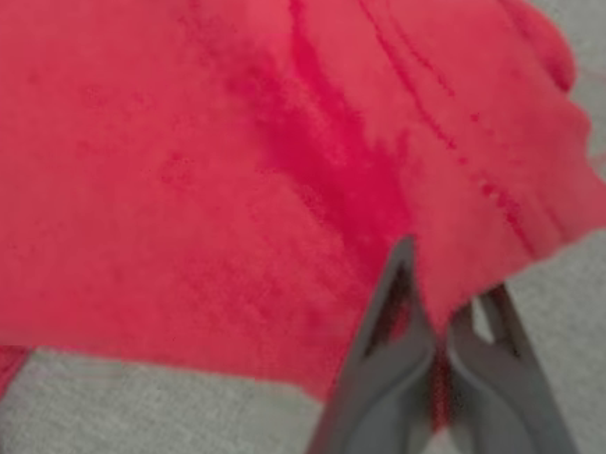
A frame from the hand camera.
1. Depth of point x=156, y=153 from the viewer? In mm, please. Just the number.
211
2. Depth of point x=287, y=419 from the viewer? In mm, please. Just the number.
212
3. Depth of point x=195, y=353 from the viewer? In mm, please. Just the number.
211
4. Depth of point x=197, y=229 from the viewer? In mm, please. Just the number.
208
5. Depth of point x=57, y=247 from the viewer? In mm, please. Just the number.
213
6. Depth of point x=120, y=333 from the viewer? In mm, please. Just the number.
214
